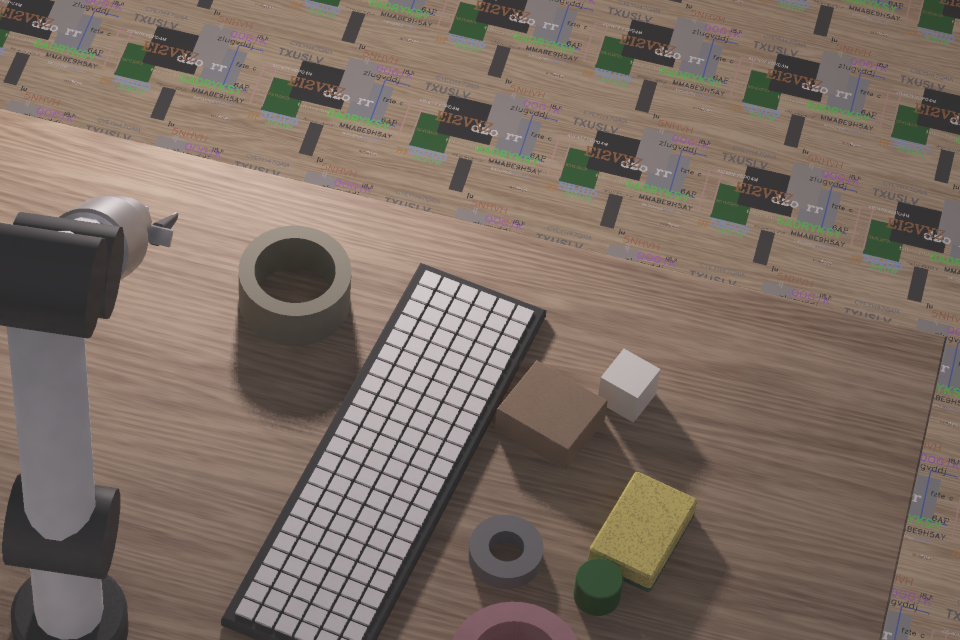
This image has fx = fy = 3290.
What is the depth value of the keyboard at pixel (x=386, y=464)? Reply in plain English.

The camera's distance to the keyboard at pixel (x=386, y=464) comes out to 2.99 m.

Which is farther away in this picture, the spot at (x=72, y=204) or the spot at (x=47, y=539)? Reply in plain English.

Seen from the camera, of the spot at (x=72, y=204) and the spot at (x=47, y=539) the further one is the spot at (x=72, y=204).

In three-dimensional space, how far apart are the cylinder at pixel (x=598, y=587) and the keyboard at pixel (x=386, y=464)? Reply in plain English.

distance from the cylinder at pixel (x=598, y=587) to the keyboard at pixel (x=386, y=464) is roughly 0.23 m

